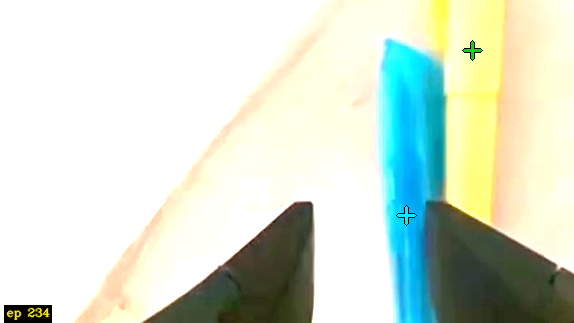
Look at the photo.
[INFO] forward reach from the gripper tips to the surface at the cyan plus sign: 18 mm
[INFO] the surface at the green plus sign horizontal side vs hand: right
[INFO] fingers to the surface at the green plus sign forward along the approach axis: 20 mm
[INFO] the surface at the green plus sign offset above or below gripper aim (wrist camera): up 33 mm
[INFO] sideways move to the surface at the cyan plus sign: right 10 mm
